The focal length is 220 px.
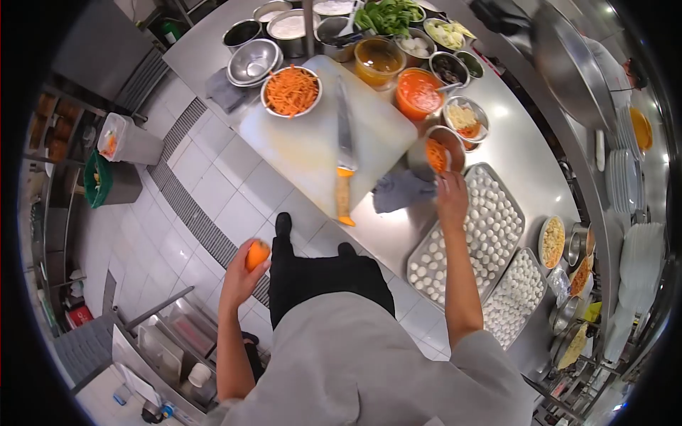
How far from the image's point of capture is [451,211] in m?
0.453

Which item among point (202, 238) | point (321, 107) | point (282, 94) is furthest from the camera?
point (202, 238)

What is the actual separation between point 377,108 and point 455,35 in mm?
431

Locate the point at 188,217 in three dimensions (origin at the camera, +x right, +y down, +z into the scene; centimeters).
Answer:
(-116.4, 6.2, 124.0)

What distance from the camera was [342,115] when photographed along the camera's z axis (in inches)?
21.05

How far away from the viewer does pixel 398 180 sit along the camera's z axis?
0.548 meters

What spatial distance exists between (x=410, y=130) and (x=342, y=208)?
284 mm

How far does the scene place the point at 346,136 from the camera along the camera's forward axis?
541 mm

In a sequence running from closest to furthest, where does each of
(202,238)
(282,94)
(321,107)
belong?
(282,94), (321,107), (202,238)

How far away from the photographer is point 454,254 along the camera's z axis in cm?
44.2

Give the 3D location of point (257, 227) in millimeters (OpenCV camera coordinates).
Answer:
(-615, 122, 1347)

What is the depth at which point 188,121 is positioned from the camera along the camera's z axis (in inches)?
48.49

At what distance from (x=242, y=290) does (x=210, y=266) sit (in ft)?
3.901

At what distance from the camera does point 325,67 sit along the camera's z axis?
1.750 feet

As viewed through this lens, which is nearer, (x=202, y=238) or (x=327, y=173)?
(x=327, y=173)

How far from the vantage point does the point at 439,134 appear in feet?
1.756

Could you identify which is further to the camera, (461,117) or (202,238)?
(202,238)

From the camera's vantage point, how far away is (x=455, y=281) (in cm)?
41.6

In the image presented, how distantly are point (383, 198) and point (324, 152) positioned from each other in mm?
193

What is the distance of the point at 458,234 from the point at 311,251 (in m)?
1.036

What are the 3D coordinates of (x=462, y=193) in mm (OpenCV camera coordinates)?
(252, -35, 451)

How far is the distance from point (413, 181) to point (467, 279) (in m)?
0.286

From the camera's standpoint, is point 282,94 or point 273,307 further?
point 273,307
